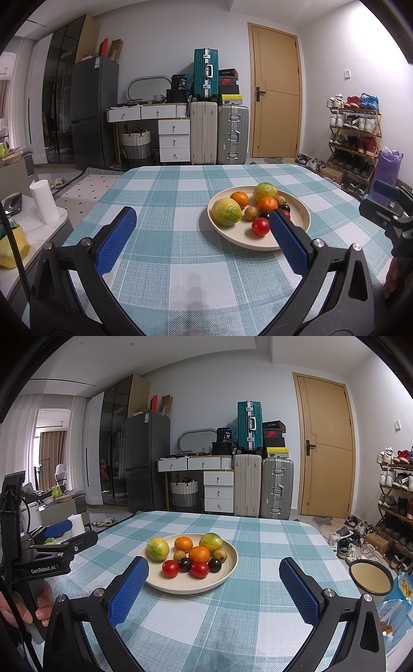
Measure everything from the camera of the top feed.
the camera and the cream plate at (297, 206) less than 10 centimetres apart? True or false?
false
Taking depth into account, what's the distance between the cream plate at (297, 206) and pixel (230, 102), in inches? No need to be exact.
83 inches
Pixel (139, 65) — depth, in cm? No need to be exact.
247 centimetres
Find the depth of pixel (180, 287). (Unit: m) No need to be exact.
0.18 metres
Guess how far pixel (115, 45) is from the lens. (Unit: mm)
2253 millimetres
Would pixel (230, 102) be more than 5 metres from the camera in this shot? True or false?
false
